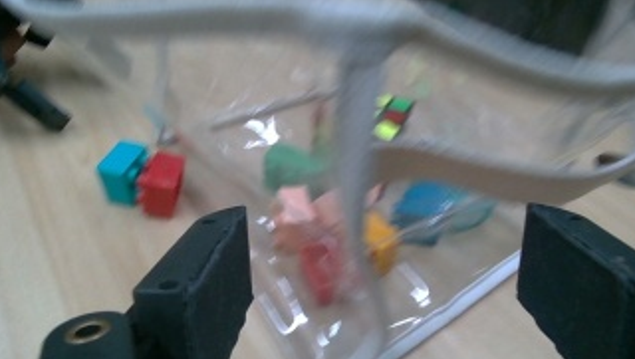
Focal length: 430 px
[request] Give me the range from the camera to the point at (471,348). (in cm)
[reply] Depth: 24.1cm.
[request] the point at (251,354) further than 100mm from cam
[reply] yes
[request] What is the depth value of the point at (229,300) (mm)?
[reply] Somewhere near 83mm.
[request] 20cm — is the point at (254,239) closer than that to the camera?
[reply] no
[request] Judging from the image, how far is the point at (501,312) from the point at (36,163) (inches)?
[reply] roughly 13.5in
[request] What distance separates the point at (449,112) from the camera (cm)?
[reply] About 42.2cm from the camera.
